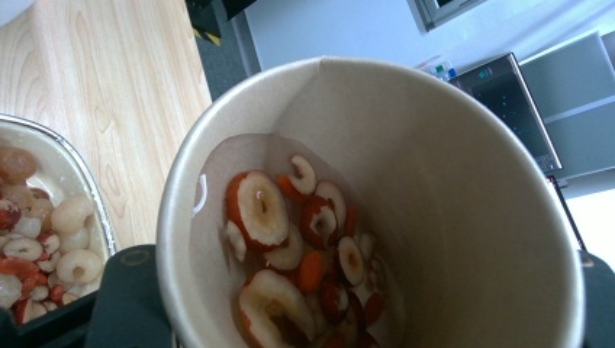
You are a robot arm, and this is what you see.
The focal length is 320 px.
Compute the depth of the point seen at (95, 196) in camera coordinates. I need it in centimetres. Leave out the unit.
20.0

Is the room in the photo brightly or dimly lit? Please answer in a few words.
Brightly lit, with cool light

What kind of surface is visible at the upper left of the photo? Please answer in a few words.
A light wood-grain tabletop

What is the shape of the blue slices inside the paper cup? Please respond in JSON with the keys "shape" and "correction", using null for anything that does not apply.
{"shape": null, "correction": "The slices inside the paper cup are not blue; they are pale with red edges, and many are ring-shaped."}

